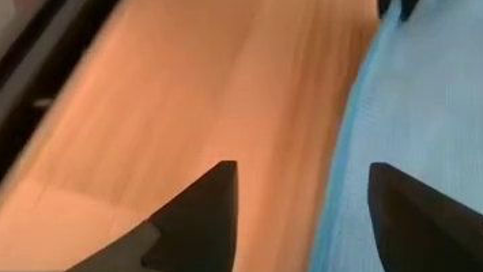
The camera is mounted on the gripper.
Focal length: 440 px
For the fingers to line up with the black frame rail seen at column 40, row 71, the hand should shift 84 millimetres left.
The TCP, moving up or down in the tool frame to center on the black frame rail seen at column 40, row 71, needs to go 18 millimetres up.
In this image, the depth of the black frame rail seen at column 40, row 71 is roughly 142 millimetres.
